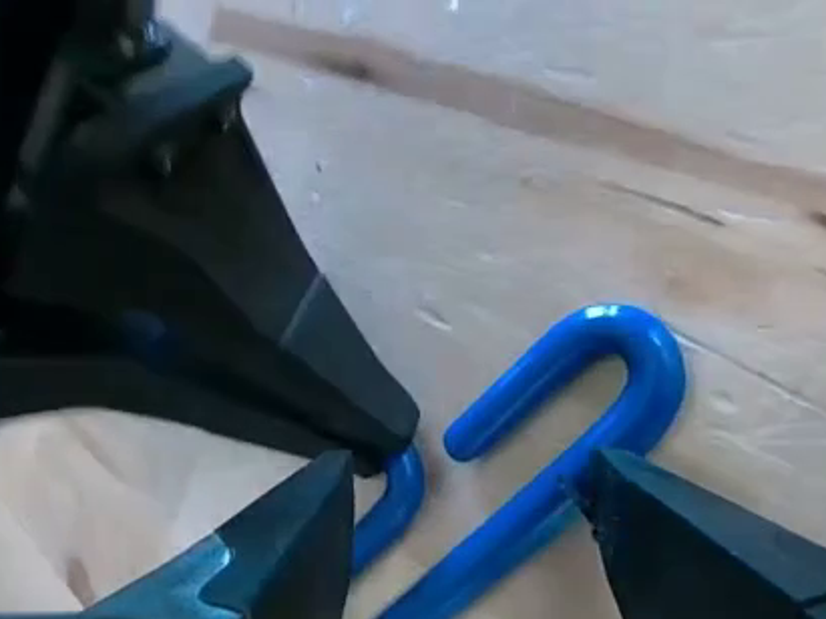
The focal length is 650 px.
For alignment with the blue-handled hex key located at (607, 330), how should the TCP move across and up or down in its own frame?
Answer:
0.9 inches right and 0.8 inches up
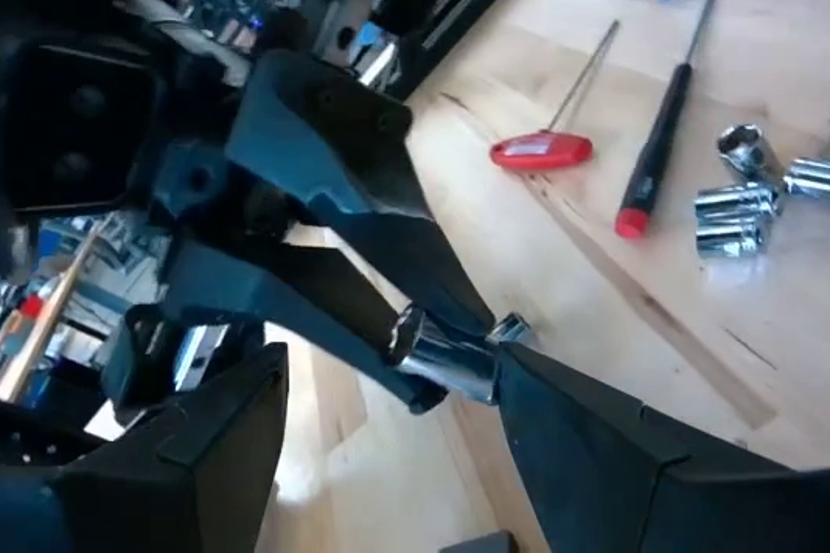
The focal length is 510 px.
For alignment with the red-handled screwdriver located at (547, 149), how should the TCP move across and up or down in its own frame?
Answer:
4.3 inches right and 0.9 inches up
